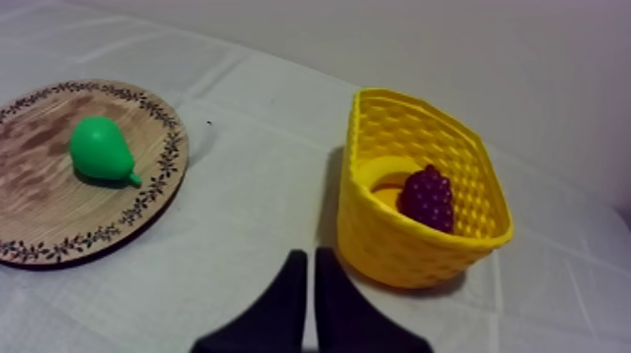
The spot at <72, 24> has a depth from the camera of 53.3 centimetres.
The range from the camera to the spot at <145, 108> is 41.9 centimetres.
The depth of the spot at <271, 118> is 49.3 centimetres.
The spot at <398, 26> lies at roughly 56.6 centimetres from the camera.
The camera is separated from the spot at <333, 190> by 43.1 centimetres.
